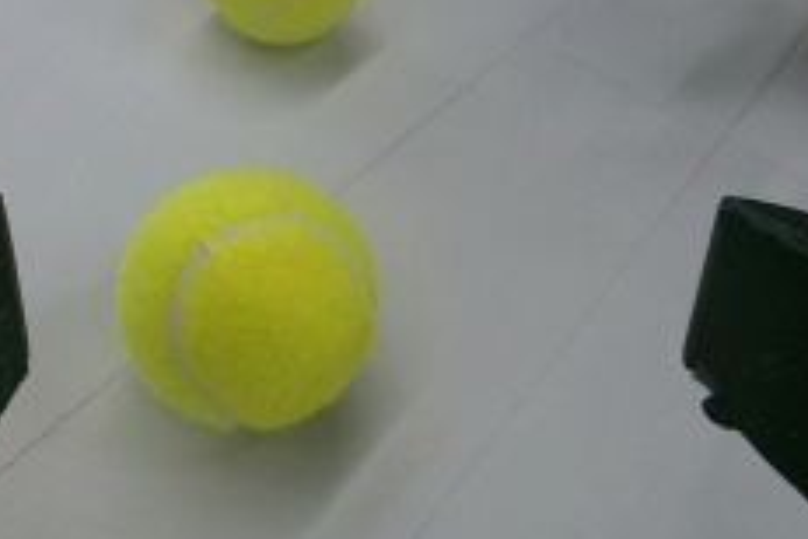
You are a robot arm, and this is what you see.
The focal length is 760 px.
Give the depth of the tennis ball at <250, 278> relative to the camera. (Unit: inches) 6.6 inches
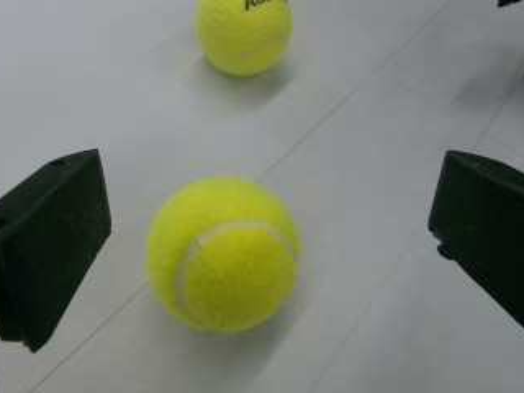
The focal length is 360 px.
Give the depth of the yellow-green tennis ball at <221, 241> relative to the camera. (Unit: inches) 5.1 inches
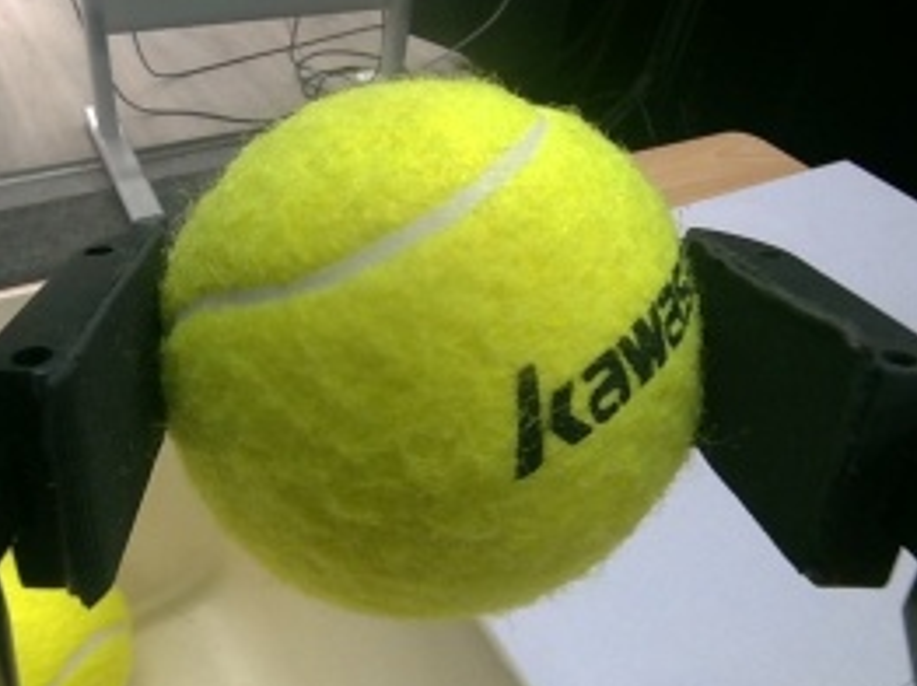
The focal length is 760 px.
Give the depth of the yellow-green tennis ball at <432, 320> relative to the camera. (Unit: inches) 2.5 inches
